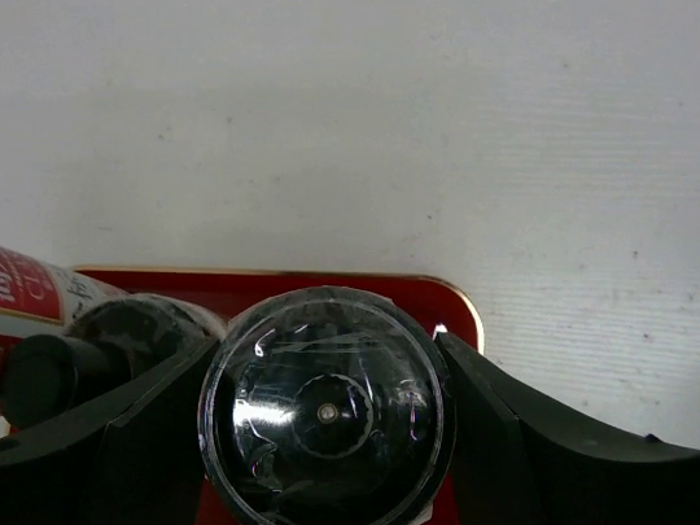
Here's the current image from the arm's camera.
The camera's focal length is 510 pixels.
Of the spot at pixel (595, 198) and the spot at pixel (68, 386), the camera is farther from the spot at pixel (595, 198).
Of the spot at pixel (256, 249) and the spot at pixel (55, 35), the camera is farther from the spot at pixel (55, 35).
Of the spot at pixel (258, 62) and the spot at pixel (342, 291), the camera is farther from the spot at pixel (258, 62).
